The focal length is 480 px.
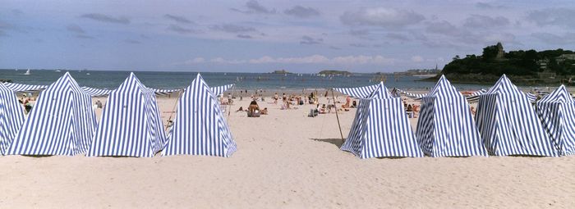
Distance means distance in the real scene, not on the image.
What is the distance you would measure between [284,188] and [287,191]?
0.24 meters

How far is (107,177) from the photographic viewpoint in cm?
952

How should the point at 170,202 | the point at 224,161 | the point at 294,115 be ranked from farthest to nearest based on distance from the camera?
1. the point at 294,115
2. the point at 224,161
3. the point at 170,202

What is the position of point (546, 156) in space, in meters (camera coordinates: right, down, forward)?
(6.57, 1.31, 12.12)

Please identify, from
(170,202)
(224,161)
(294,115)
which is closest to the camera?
(170,202)

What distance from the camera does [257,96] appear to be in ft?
133

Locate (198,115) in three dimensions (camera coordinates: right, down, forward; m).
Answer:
(-2.18, 0.28, 11.72)

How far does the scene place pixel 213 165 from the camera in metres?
10.8

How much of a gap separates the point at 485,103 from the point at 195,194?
26.9 ft

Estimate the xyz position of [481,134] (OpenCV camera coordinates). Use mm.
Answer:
(5109, 778, 12578)

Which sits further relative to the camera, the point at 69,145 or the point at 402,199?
the point at 69,145

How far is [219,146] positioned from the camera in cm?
1173

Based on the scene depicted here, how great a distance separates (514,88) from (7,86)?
1392 cm

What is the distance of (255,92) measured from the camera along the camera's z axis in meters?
48.8

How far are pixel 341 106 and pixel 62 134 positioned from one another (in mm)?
19342

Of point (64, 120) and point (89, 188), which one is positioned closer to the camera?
point (89, 188)

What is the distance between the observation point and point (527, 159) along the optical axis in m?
11.8

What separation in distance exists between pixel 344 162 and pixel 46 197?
6341 millimetres

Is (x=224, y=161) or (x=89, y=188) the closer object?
(x=89, y=188)

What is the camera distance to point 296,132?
17141 mm

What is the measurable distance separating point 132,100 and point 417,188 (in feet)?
22.7

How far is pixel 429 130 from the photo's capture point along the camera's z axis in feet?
40.1

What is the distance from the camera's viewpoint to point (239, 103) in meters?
31.2
